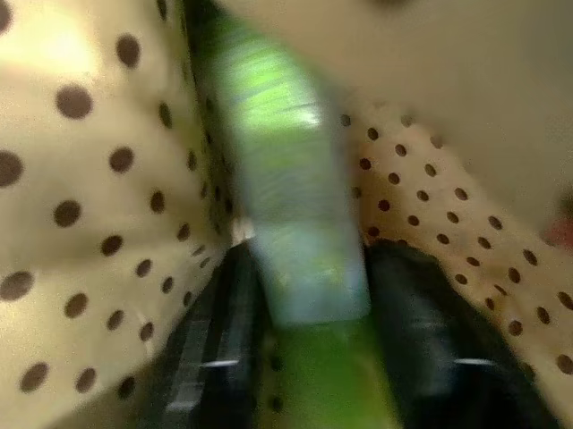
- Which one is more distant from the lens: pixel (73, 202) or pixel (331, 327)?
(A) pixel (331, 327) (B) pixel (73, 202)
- (A) pixel (331, 327)
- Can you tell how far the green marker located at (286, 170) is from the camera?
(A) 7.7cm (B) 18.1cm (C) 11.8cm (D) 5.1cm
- (A) 7.7cm
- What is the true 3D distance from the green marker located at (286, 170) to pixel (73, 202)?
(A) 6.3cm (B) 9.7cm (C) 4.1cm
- (C) 4.1cm
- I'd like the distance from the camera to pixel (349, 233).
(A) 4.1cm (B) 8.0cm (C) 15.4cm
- (B) 8.0cm
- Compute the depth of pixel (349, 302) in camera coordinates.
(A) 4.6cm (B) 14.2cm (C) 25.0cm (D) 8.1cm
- (D) 8.1cm
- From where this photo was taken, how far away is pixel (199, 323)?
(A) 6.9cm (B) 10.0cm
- (A) 6.9cm
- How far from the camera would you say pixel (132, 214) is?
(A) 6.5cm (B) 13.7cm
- (A) 6.5cm
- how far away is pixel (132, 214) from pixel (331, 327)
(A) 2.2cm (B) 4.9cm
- (B) 4.9cm
